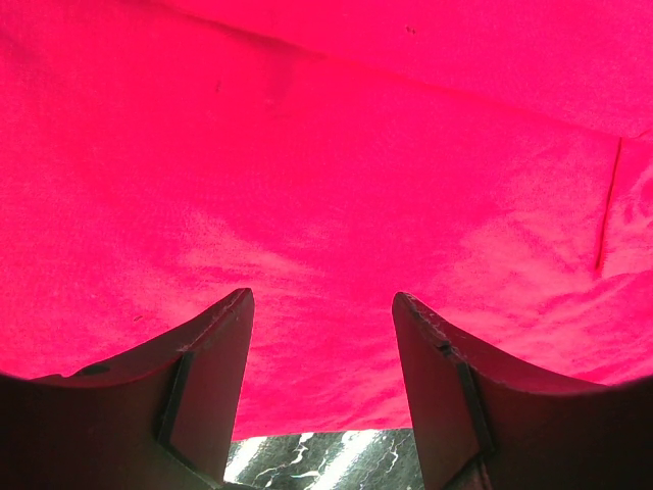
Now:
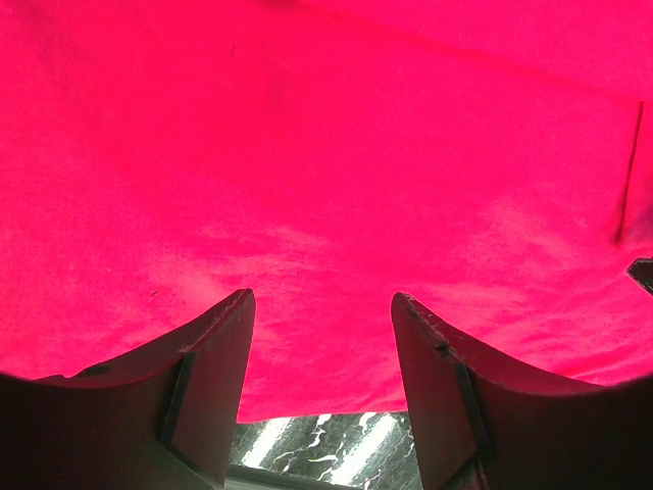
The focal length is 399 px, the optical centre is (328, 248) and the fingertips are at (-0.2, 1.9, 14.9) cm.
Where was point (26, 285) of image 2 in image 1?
[8, 310]
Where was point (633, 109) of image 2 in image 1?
[611, 145]
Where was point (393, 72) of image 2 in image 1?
[377, 109]
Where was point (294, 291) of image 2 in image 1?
[277, 316]
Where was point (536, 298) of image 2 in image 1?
[516, 322]
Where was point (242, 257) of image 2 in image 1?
[226, 284]
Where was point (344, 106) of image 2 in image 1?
[328, 141]
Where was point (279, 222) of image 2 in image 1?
[263, 250]
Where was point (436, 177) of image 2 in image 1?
[419, 207]
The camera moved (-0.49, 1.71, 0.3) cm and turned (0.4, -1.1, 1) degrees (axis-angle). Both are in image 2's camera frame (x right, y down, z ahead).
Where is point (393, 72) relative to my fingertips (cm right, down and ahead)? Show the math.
In image 1: (377, 109)
Lens distortion: small
Corrected for the turn = (377, 109) rotated by (-0.4, 1.1, -1) degrees = (382, 111)
Parallax in y = 111 − 72 = 39 px
Pixels from centre = 111 − 248 = -137 px
Depth = (focal length × move down − pixels from centre × move ahead) / parallax = (399 × 1.71 − (-137) × 0.3) / 39 = (682.29 − (-41.1)) / 39 = 723.39 / 39 = 18.5 cm
Right of the camera = (x − centre x) × depth / focal length = (393 − 328) × 18.5 / 399 = 3.0 cm
Down from the camera = (y − centre y) × depth / focal length = (72 − 248) × 18.5 / 399 = -8.2 cm
From the fingertips = (right, down, depth) − fingertips = (3.0, -8.2, 18.5) − (-0.2, 1.9, 14.9) = (3.2, -10.1, 3.6) cm
Would the fingertips close on that exact spot? no
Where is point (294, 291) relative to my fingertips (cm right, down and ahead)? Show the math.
In image 1: (277, 316)
Lens distortion: small
Corrected for the turn = (277, 316) rotated by (-0.4, 1.1, -1) degrees = (286, 320)
Parallax in y = 320 − 291 = 29 px
Pixels from centre = 320 − 248 = 72 px
Depth = (focal length × move down − pixels from centre × move ahead) / parallax = (399 × 1.71 − 72 × 0.3) / 29 = (682.29 − 21.6) / 29 = 660.69 / 29 = 22.8 cm
Right of the camera = (x − centre x) × depth / focal length = (294 − 328) × 22.8 / 399 = -1.9 cm
Down from the camera = (y − centre y) × depth / focal length = (291 − 248) × 22.8 / 399 = 2.5 cm
From the fingertips = (right, down, depth) − fingertips = (-1.9, 2.5, 22.8) − (-0.2, 1.9, 14.9) = (-1.7, 0.6, 7.9) cm
Would the fingertips close on that exact spot? no
